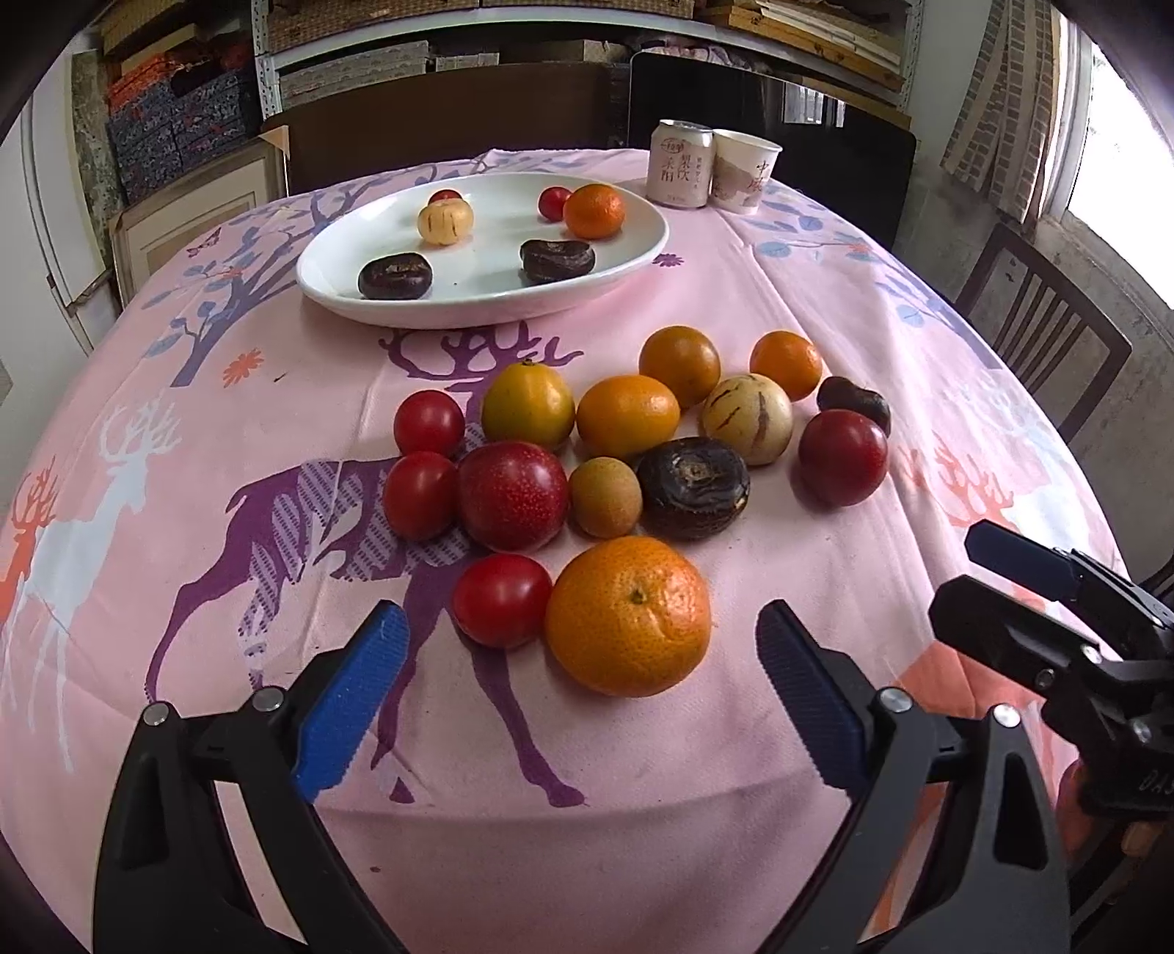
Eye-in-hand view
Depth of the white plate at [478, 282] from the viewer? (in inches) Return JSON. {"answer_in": 10.1}
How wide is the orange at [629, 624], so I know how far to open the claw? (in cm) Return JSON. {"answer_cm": 4.4}
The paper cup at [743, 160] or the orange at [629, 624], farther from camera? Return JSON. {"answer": "paper cup"}
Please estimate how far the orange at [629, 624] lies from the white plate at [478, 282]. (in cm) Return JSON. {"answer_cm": 23.1}
